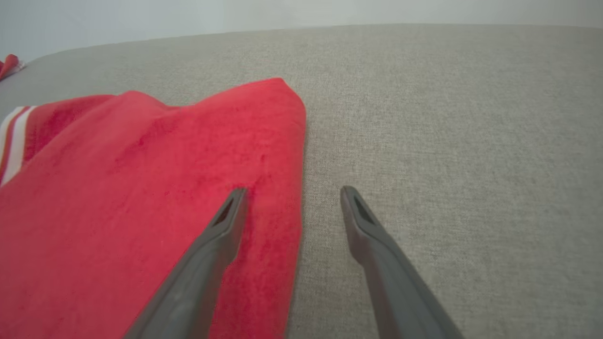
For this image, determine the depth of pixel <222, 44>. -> 30.1 centimeters.
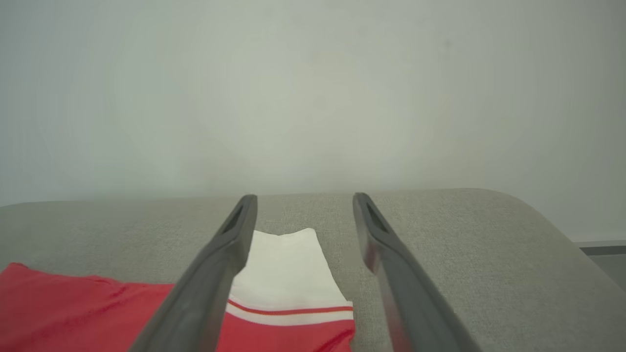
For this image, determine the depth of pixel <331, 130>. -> 48.2 centimeters.
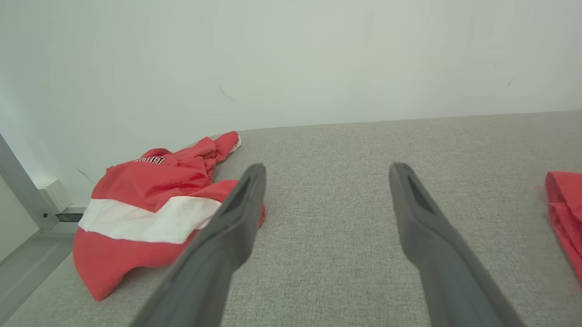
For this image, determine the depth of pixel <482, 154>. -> 32.3 centimeters.
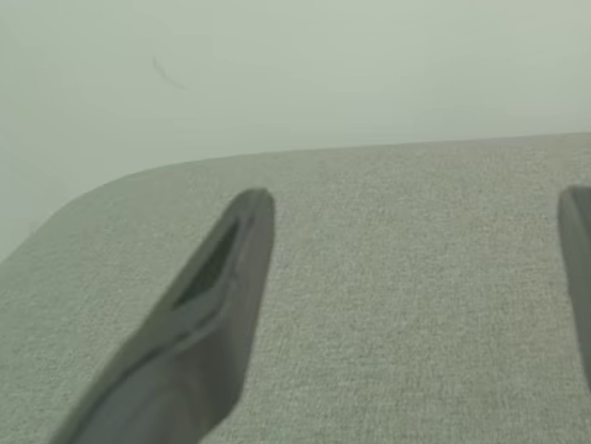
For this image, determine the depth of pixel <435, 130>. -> 66.9 centimeters.
